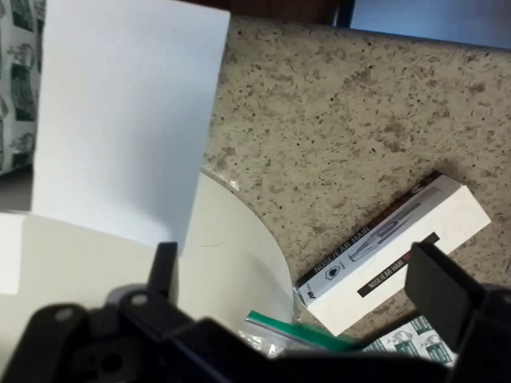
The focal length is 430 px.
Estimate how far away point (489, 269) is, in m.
0.400
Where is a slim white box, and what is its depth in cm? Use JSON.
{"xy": [376, 267], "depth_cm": 34.2}
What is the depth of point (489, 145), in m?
0.357
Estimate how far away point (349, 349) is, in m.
0.420
